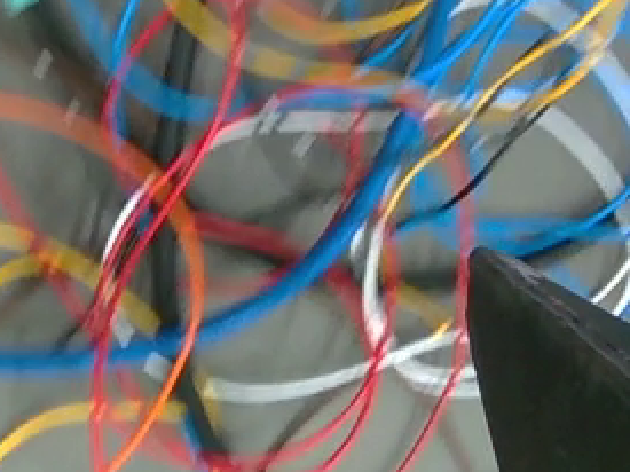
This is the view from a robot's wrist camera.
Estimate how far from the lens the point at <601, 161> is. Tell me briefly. It's roughly 29.2 cm from the lens.
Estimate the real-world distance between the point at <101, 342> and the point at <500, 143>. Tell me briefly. The distance is about 13.1 cm.
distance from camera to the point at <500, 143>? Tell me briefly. That's 27.5 cm.
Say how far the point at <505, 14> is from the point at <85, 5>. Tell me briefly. Looks like 12.3 cm.
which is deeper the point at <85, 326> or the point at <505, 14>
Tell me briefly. The point at <505, 14>.
